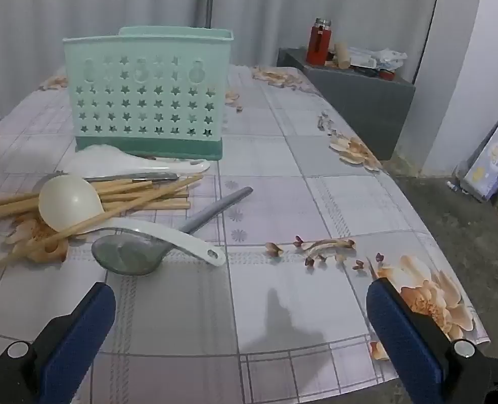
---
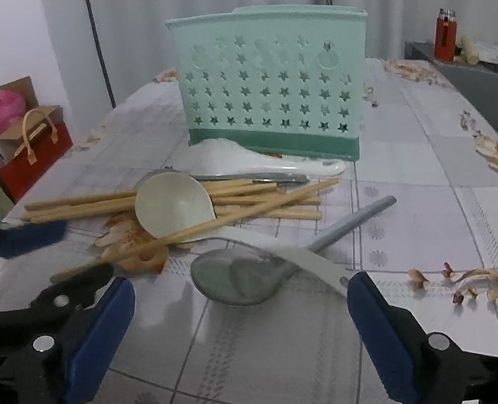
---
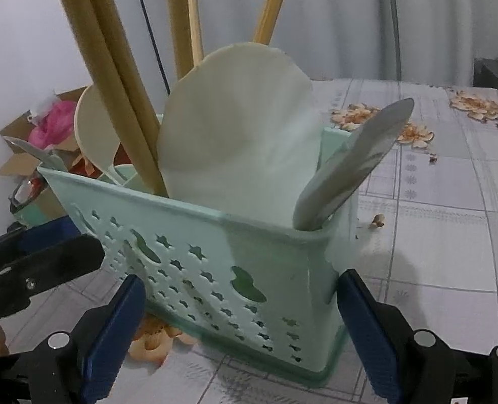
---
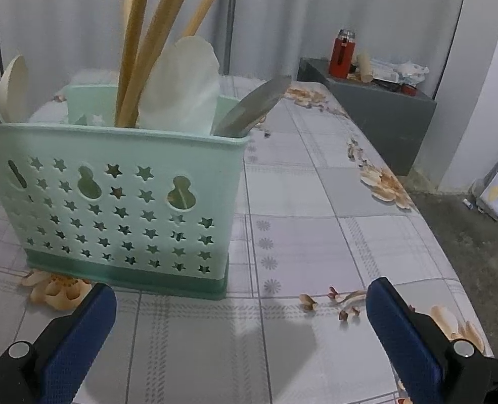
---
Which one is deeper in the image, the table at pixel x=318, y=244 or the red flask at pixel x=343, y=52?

The red flask

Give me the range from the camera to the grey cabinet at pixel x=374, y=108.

109.7 cm

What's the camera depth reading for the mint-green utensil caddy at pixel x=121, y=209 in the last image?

18.5 cm

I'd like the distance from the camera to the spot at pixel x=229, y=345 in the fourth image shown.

21.0 cm

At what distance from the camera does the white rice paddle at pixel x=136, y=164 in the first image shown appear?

32.0 cm

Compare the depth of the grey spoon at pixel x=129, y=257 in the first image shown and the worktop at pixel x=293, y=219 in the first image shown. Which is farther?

The worktop

